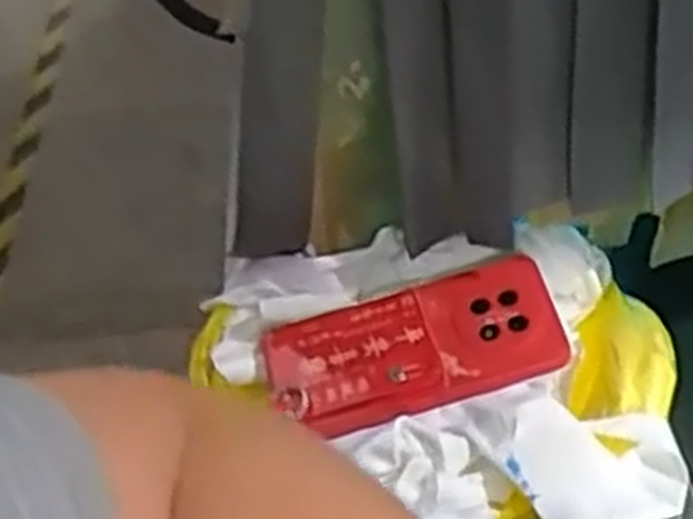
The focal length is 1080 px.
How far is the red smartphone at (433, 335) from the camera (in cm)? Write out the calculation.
Edge pixels: (271, 393), (555, 304)
Physical span across the view ≈ 16.9 cm
Apparent span = √((555 - 271)² + (393 - 304)²) = 298 px
Distance = focal length · physical span / apparent span = 1080 · 16.9 / 298 = 61.2 cm
